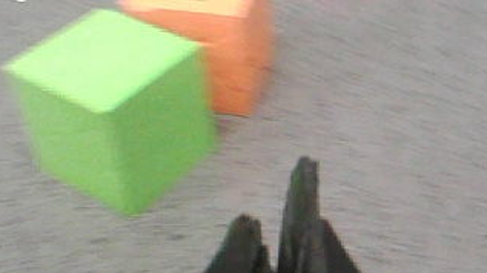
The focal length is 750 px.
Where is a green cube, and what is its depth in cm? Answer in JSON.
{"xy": [111, 92], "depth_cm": 31.1}
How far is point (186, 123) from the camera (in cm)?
34.8
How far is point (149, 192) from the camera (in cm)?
34.3
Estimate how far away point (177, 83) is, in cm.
33.4
